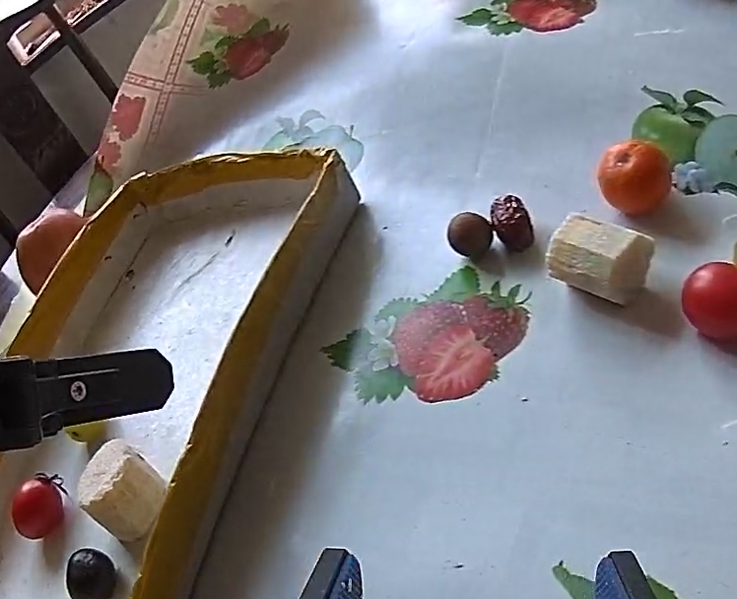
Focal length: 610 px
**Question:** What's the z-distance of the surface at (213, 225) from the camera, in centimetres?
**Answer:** Roughly 40.0 cm.

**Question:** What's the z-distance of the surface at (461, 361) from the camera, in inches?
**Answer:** Roughly 9.9 in.

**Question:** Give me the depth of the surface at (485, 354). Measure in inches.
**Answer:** Roughly 9.8 in.

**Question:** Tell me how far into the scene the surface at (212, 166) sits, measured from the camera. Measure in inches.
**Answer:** Roughly 15.1 in.

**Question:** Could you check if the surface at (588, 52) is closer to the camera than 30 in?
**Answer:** Yes.

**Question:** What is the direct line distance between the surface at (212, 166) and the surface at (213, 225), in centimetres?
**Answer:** Roughly 4.1 cm.

